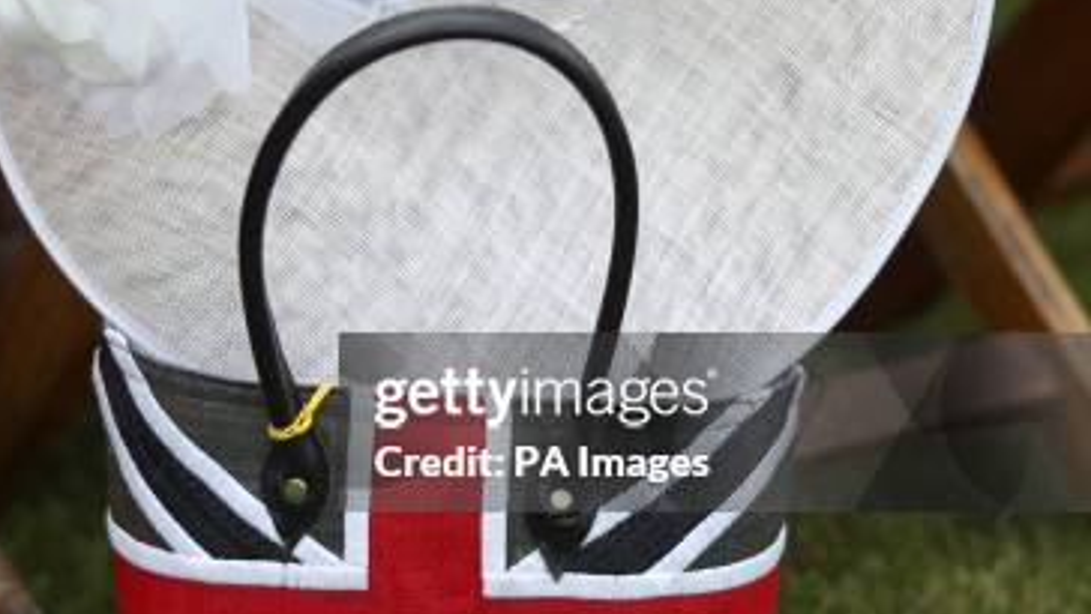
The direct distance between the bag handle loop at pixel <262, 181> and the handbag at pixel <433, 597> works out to twenty centimetres.
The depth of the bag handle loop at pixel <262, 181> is one hundred seventy-one centimetres.
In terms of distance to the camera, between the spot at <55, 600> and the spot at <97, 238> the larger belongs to the spot at <55, 600>.
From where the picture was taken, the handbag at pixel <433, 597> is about one hundred seventy-eight centimetres away.
